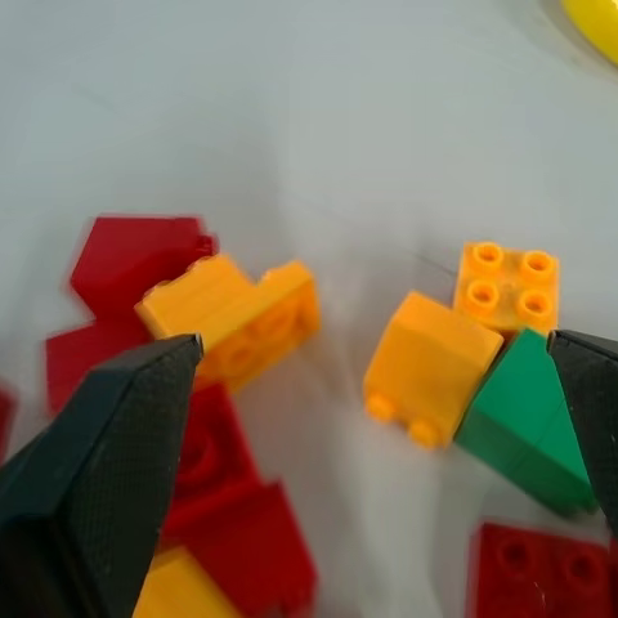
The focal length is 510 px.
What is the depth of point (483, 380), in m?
0.129
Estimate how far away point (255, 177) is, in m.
0.202
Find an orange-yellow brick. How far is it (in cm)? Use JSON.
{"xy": [426, 365], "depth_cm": 13.2}
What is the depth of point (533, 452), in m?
0.120
